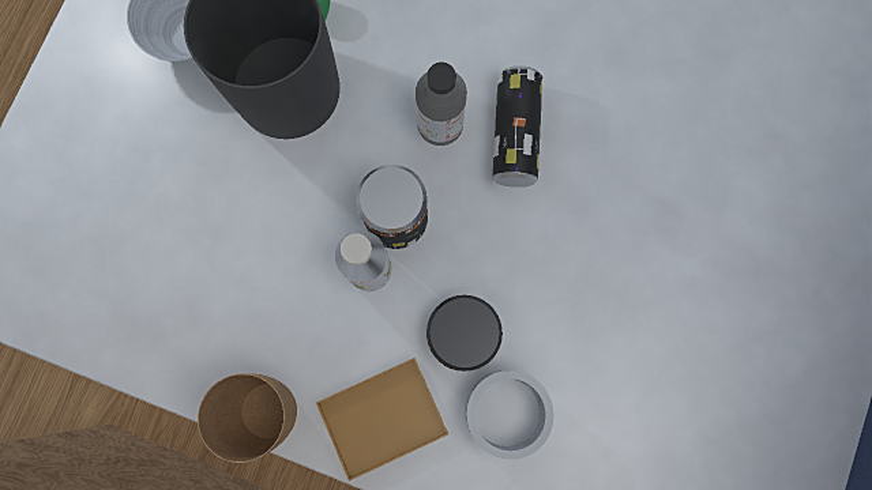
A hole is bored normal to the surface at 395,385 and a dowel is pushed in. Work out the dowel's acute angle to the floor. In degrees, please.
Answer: 90 degrees
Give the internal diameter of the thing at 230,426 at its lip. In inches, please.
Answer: 3.2 inches
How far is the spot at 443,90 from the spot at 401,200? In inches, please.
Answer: 4.8 inches
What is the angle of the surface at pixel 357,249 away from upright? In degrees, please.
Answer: 90 degrees
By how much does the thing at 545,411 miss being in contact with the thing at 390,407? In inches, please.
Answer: 0.9 inches
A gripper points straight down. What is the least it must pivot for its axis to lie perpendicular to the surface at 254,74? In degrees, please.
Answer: 0 degrees
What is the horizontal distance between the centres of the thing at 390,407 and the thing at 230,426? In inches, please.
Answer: 5.1 inches
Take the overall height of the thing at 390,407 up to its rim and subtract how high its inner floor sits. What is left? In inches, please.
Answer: 0.4 inches
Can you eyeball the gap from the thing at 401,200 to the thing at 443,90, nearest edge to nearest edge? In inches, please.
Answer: 2.5 inches
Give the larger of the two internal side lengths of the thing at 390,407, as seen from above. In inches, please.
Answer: 4.6 inches
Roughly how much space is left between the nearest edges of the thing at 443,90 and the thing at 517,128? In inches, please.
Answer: 1.5 inches
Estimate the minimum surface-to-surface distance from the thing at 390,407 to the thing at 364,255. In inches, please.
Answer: 3.5 inches
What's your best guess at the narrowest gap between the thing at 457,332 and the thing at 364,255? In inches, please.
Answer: 2.5 inches
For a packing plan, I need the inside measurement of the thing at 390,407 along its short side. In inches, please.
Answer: 3.5 inches
